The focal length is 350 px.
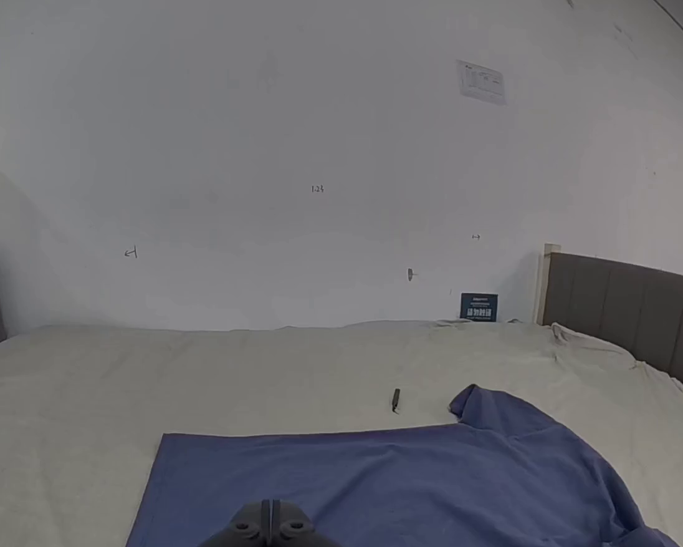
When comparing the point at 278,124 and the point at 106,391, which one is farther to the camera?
the point at 278,124

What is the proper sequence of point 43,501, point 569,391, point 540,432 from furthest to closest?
point 569,391
point 540,432
point 43,501

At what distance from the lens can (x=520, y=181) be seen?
4.413 feet

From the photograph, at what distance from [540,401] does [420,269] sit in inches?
28.66

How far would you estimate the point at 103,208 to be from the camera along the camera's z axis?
1.035 metres

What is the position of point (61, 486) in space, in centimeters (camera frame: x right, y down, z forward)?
(-32.7, 24.1, 26.9)

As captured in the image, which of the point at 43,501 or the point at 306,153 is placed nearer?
the point at 43,501

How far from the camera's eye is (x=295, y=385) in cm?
65.5

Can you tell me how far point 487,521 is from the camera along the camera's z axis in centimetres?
30.2

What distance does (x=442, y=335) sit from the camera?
1.076 meters

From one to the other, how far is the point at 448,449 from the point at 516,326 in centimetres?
93.1

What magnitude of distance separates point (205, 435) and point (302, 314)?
780 millimetres

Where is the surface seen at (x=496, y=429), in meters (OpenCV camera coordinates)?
(0.254, 0.227, 0.490)

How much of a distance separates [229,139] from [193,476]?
1060 mm

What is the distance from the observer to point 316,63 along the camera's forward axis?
3.767 ft

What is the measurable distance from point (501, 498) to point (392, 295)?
37.30 inches

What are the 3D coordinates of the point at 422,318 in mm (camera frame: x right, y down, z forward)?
(306, 158, 1304)

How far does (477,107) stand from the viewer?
128.4cm

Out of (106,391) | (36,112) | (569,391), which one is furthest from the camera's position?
(36,112)

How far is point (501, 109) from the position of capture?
1.306m

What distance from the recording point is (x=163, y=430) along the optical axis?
0.437m

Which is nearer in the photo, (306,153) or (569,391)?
(569,391)

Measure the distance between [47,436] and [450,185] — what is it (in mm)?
1375
